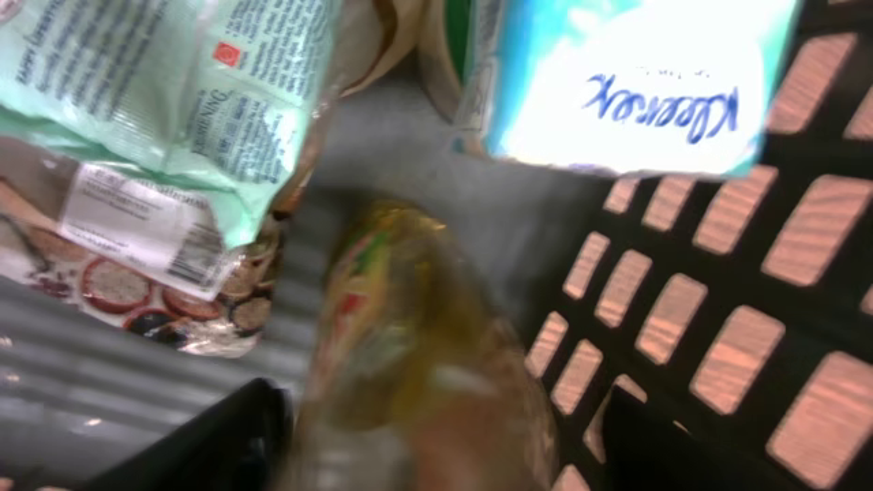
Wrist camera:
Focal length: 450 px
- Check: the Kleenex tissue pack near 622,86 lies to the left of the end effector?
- No.
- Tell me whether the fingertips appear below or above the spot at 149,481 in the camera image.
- The fingertips appear above the spot at 149,481 in the camera image.
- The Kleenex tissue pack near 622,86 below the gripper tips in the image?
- No.
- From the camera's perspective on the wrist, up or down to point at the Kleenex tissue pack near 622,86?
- Shift up.
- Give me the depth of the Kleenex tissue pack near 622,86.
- Roughly 2.7 inches.
